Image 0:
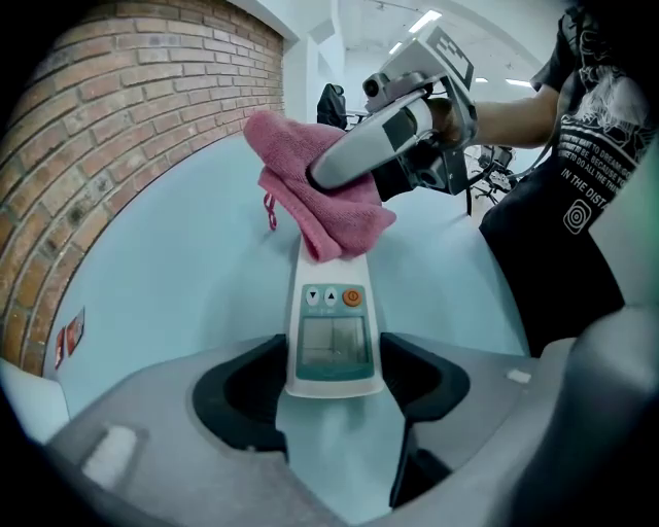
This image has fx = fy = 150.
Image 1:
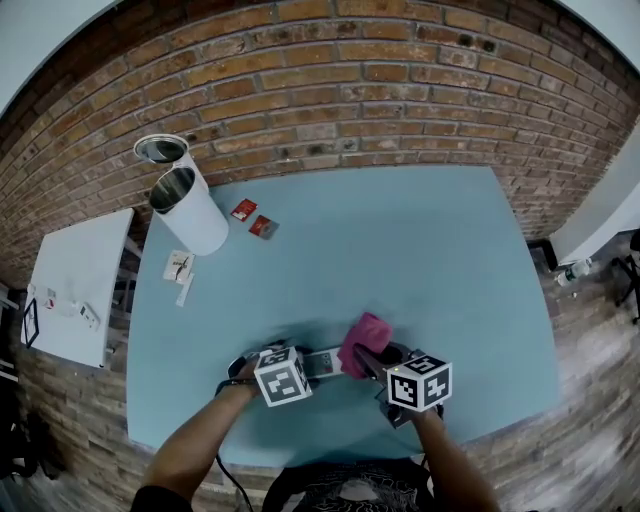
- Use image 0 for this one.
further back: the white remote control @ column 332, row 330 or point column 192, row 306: point column 192, row 306
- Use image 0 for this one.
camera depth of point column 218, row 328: 10 cm
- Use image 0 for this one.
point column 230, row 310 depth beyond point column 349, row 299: 3 cm
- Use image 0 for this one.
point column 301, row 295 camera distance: 8 cm
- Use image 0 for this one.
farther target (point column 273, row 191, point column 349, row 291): point column 273, row 191
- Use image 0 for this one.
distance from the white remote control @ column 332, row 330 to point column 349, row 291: 2 cm
